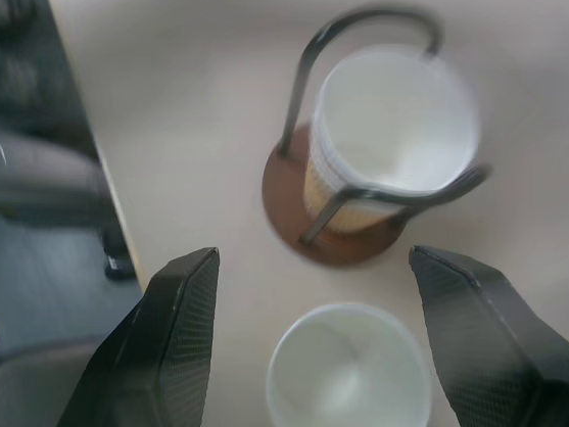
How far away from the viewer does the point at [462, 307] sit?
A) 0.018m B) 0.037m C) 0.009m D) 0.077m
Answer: D
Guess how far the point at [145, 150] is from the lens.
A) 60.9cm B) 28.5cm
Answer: B
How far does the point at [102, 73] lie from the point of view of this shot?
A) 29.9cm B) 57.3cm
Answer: A
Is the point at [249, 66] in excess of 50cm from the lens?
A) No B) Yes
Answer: A
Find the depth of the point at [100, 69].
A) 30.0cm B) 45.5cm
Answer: A
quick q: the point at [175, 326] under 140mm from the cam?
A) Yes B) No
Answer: A
